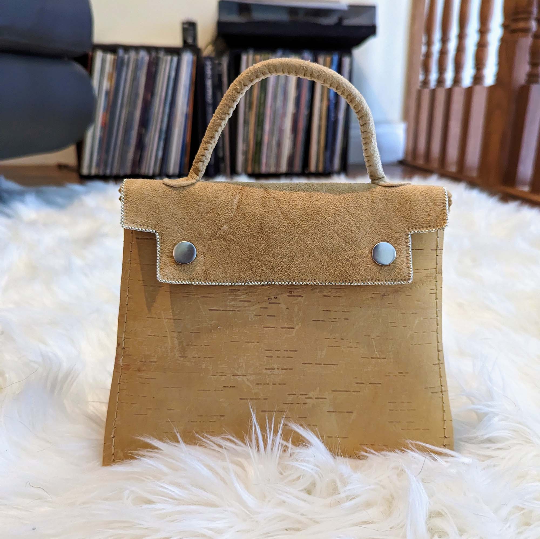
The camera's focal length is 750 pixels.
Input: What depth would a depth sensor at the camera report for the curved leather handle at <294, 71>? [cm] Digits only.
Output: 47.9
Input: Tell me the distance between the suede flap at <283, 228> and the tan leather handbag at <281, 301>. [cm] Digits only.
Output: 4.8
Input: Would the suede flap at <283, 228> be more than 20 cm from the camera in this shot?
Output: Yes.
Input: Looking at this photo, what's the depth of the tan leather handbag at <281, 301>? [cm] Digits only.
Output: 48.6
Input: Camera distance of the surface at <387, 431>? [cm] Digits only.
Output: 49.5
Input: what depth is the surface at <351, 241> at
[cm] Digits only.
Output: 47.9
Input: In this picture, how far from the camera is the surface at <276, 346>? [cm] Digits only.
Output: 48.8
